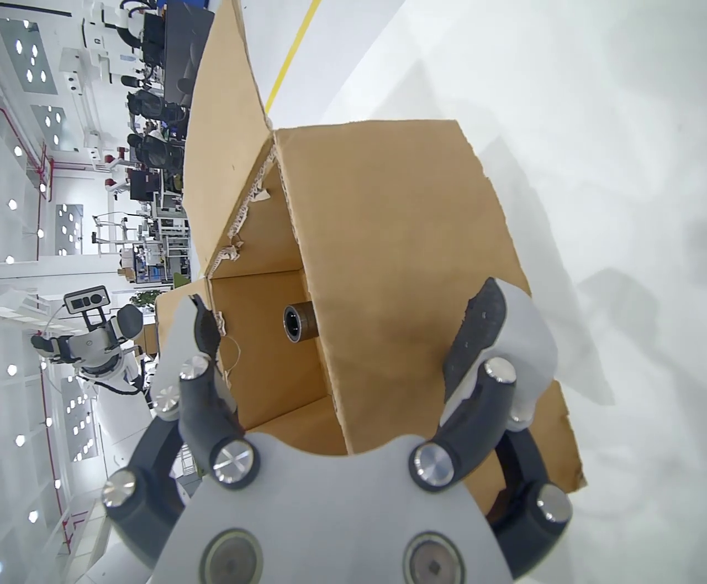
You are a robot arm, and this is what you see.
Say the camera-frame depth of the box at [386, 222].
I'd say 143 mm.
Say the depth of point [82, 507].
I'd say 4483 mm.
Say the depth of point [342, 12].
I'd say 1264 mm.
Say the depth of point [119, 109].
I'd say 4478 mm.
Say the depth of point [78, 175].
I'd say 5053 mm.
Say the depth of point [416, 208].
I'd say 148 mm.
